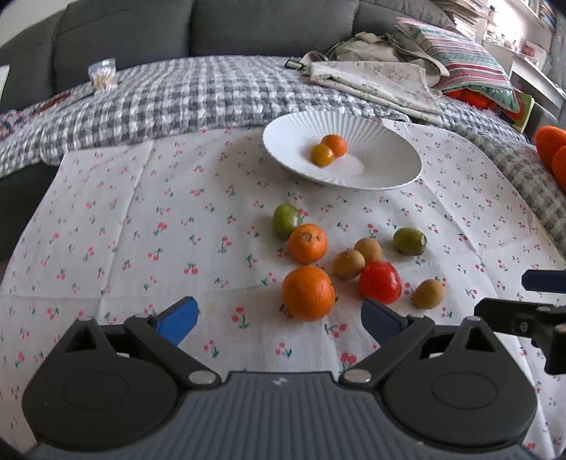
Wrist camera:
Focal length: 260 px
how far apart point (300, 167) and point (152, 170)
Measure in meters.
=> 0.206 meters.
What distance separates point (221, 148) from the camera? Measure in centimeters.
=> 36.0 centimeters.
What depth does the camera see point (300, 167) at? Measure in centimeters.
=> 29.7 centimeters.
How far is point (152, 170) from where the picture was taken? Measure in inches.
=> 13.0 inches.
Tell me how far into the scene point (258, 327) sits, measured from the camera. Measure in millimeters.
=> 192 millimeters.
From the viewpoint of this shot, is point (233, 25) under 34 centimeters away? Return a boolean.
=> False
